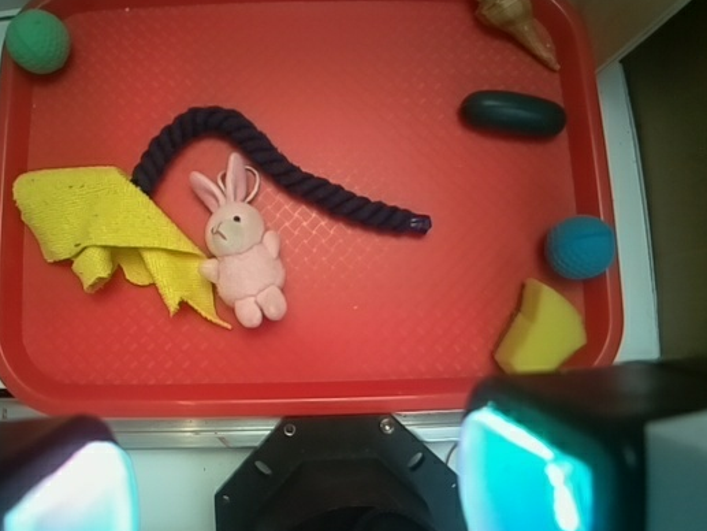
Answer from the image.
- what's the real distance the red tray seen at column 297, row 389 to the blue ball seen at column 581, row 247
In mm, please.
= 201
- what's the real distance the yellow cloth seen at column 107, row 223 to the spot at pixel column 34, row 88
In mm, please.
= 136
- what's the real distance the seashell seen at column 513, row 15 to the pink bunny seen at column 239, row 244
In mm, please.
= 259
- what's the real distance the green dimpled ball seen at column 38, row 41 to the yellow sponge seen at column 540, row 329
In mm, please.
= 382
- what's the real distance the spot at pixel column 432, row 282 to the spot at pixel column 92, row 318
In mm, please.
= 232
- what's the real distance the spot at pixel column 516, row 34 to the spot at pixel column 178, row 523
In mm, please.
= 420
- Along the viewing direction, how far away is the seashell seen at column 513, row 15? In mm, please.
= 335
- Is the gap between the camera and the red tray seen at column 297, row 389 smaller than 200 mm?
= no
